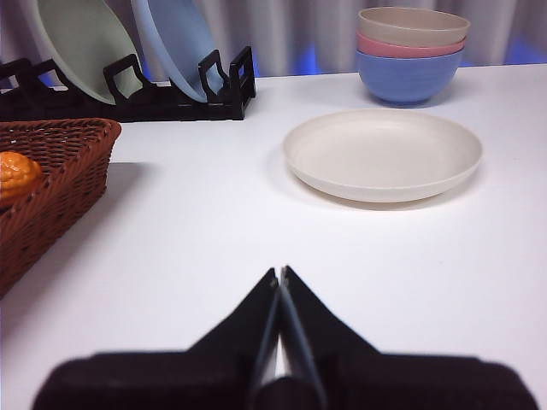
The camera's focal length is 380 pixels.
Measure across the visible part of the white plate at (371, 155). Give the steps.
True size ≈ 19.1 cm
Edge pixels: (285, 155), (481, 155)
Size in the image = 481 - 285 = 196 px
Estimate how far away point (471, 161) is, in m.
0.367
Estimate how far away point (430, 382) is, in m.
0.054
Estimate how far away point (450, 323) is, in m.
0.243
